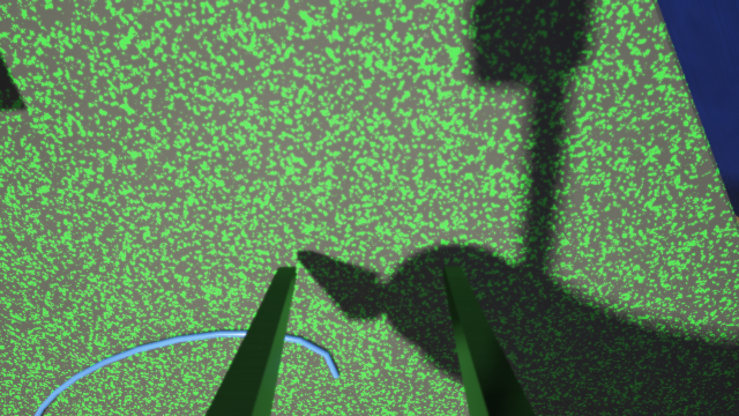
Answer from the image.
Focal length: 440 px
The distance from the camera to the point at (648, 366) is 223 millimetres.
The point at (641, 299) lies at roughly 202 millimetres from the camera.
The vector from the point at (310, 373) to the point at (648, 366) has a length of 175 millimetres.
